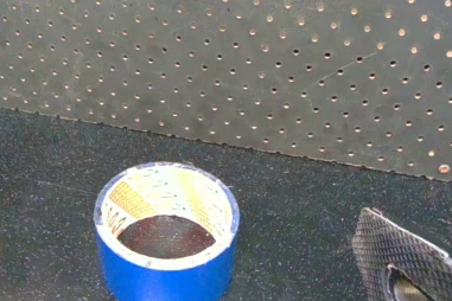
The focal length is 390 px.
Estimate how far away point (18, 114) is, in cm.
42.6
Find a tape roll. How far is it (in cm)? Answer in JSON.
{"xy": [164, 266], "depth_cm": 20.3}
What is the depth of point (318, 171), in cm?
35.4
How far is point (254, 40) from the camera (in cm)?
33.7
